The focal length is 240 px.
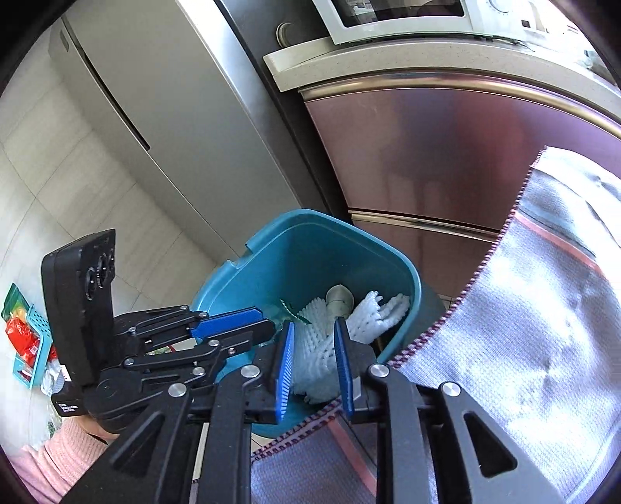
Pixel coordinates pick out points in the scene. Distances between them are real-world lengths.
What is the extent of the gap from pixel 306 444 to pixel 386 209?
0.53 meters

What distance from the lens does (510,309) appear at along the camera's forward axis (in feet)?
0.27

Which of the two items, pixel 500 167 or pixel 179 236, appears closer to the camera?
pixel 500 167

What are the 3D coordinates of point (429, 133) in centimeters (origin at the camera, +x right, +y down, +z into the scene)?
(19.4, -22.4, 31.3)

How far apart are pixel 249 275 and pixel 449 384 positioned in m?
0.25

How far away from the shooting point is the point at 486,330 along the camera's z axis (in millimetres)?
83

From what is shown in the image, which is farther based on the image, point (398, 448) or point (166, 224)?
point (166, 224)

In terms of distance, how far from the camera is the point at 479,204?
36.9cm

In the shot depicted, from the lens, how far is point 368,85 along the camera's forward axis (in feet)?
0.95

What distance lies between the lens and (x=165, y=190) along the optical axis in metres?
0.81

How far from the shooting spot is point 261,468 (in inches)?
3.28

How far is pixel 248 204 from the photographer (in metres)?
0.62

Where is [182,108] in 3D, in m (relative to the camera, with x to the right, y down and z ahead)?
(-0.282, -0.348, 0.374)

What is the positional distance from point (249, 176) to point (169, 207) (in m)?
0.73

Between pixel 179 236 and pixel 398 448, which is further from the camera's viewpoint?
pixel 179 236

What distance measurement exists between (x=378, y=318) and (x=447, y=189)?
0.35 metres

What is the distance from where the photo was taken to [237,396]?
2.56 inches
